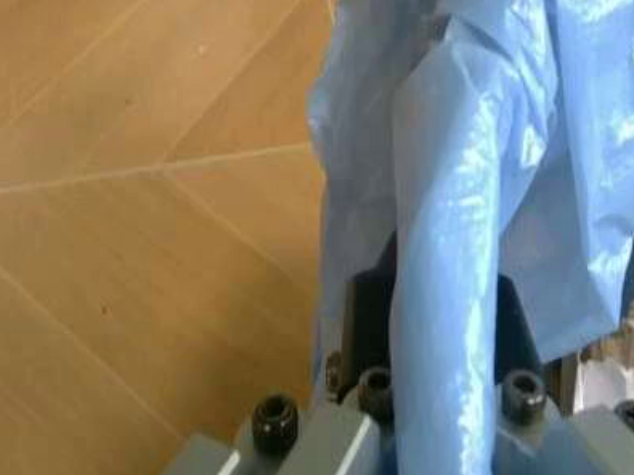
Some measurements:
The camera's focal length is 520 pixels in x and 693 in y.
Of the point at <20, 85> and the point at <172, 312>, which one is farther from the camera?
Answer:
The point at <20, 85> sits farther back.
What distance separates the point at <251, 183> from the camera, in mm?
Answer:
Somewhere near 520 millimeters.
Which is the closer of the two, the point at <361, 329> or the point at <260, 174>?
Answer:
The point at <361, 329>, I think.
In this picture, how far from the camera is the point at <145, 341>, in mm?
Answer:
Its depth is about 452 millimeters.
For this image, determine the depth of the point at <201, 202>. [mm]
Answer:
It's about 509 millimeters away.
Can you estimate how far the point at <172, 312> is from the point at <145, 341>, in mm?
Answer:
It's about 28 millimeters.
